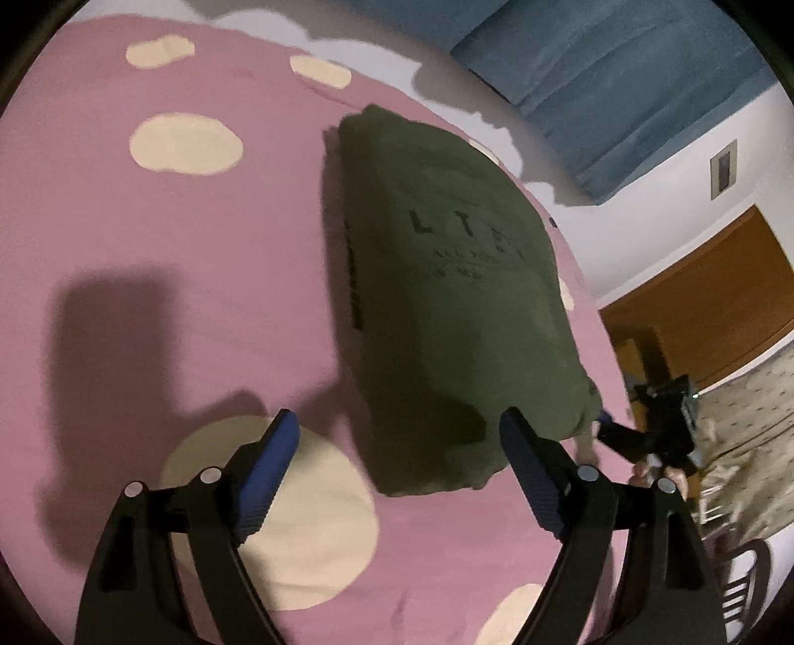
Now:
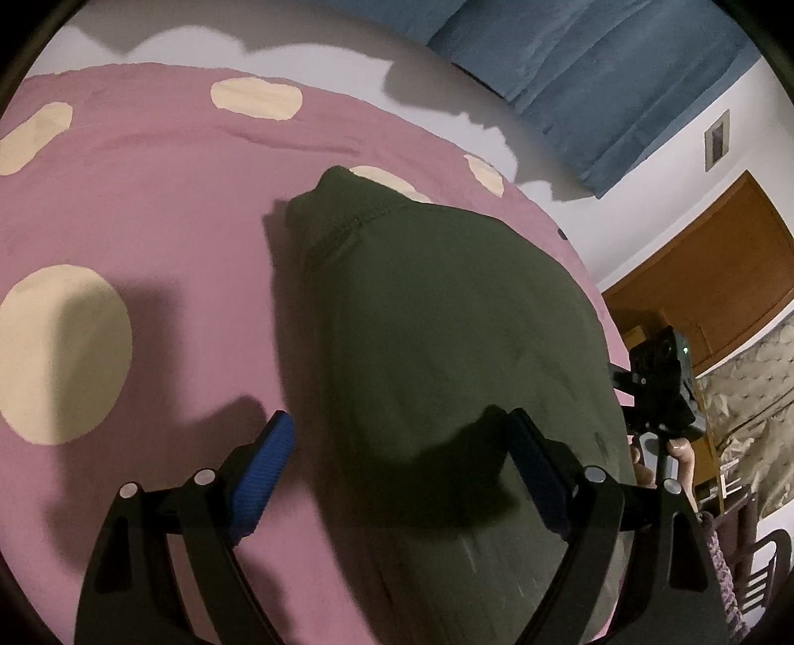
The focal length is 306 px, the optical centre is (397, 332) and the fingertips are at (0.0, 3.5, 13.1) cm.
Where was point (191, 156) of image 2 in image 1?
[280, 92]
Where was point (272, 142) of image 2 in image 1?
[331, 98]
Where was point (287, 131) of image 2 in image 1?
[341, 94]
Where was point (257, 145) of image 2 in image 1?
[321, 97]
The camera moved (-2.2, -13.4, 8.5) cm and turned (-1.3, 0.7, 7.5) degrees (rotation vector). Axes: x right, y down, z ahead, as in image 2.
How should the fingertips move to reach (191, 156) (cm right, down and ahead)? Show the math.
Same point in image 1: (280, 92)
Lens distortion: too large to triangulate
Depth ≈ 15.9 cm
Right of the camera ≈ -15.2 cm
Down from the camera ≈ -13.0 cm
From the fingertips = (right, down, depth) − fingertips = (-15.2, -13.0, 15.9) − (0.0, 3.5, 13.1) = (-15.2, -16.5, 2.8) cm
Between the fingers? no
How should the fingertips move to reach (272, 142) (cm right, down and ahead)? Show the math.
Same point in image 1: (331, 98)
Lens distortion: too large to triangulate
Depth ≈ 21.2 cm
Right of the camera ≈ -10.9 cm
Down from the camera ≈ -16.5 cm
From the fingertips = (right, down, depth) − fingertips = (-10.9, -16.5, 21.2) − (0.0, 3.5, 13.1) = (-10.9, -20.0, 8.1) cm
Between the fingers? no
